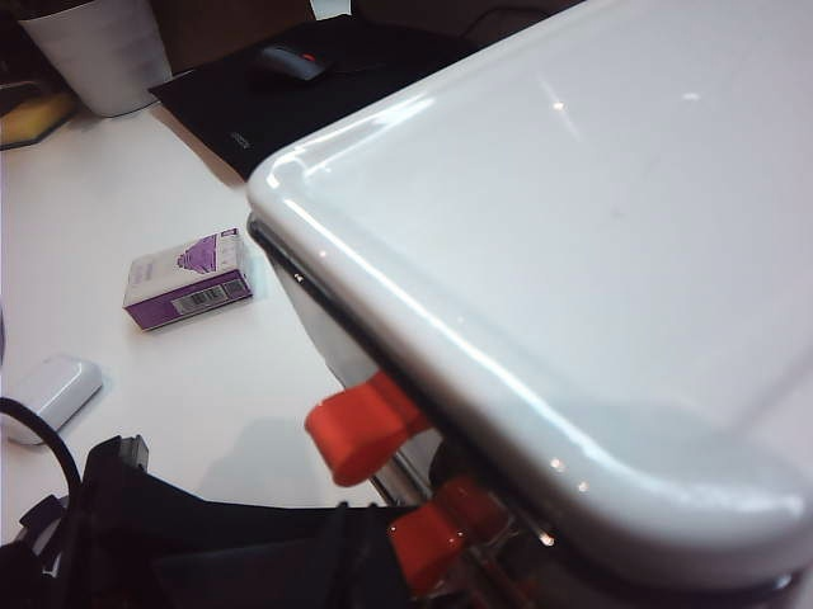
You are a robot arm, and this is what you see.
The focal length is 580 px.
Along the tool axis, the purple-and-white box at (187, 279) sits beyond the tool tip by 25 cm.
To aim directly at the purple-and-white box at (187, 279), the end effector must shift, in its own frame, down.
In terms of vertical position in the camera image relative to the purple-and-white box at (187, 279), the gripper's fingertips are further down.
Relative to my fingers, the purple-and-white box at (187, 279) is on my left.
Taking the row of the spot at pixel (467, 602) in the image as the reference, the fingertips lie above it.
